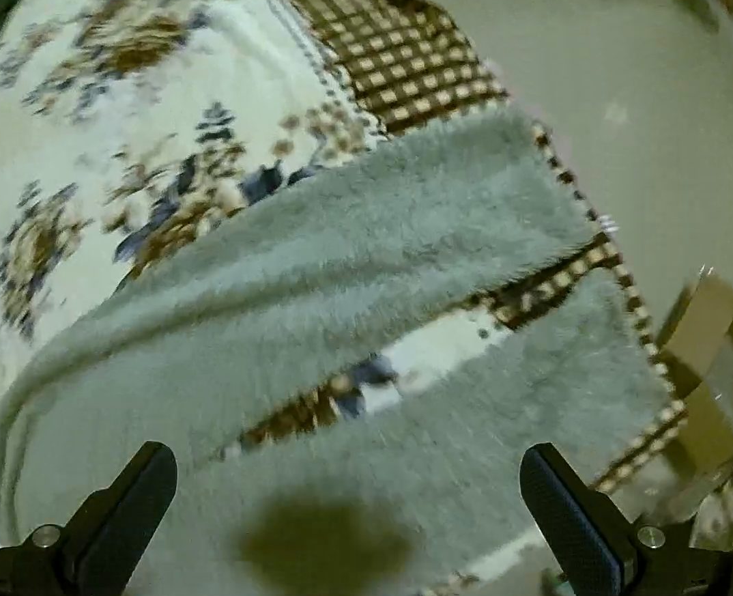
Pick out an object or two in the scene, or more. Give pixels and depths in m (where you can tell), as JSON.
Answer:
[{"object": "pants", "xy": [350, 272], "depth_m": 0.340}, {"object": "cardboard box", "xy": [719, 340]}]

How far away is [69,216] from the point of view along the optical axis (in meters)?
0.382

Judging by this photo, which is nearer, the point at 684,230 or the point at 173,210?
the point at 173,210

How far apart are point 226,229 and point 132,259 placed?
105 millimetres

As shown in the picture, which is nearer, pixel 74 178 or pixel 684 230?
pixel 74 178

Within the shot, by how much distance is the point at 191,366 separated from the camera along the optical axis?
33.7 centimetres

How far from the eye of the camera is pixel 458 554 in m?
0.303

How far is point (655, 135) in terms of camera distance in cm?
89.7

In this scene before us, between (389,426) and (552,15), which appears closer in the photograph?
(389,426)

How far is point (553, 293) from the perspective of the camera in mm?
325

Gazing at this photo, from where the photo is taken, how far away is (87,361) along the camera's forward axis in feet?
1.135

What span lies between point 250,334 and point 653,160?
43.17 inches

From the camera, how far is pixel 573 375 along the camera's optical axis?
0.313m

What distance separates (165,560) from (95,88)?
1.843ft

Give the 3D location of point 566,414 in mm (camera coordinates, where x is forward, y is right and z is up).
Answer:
(309, 166, -93)

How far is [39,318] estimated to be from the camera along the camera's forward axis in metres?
0.361

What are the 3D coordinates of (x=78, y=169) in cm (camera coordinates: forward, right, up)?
(39.2, -33.5, 15.8)

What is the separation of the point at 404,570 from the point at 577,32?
138.8 centimetres
